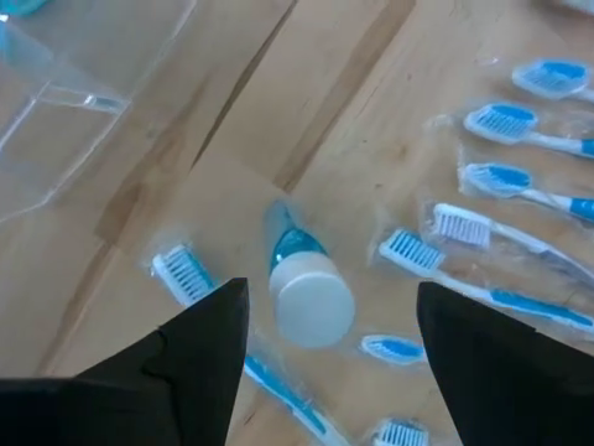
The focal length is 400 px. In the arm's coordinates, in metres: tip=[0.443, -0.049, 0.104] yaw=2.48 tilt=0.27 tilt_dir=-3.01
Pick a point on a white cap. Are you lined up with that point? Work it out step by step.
White cap: at (307, 295)
Going straight down, the gripper lands at: (335, 297)
Gap right in the picture ~ -0.008 m
Gap up in the picture ~ 0.002 m
Picture right, in the arm's axes = (cos(yaw), sin(yaw)) = (cos(2.48), sin(2.48)) = (-0.789, 0.614)
Picture up, in the arm's axes = (-sin(yaw), cos(yaw)) = (-0.614, -0.789)
Move = gap right * picture right + gap up * picture up = -0.008 * (-0.789, 0.614) + 0.002 * (-0.614, -0.789) = (0.005, -0.006) m
Target = tip + move = (0.443, -0.049) + (0.005, -0.006) = (0.448, -0.055) m
Distance to move = sqrt(0.005**2 + (-0.006)**2) = 0.008 m
Lined up (within 0.02 m)? 0.008 < 0.02, so yes
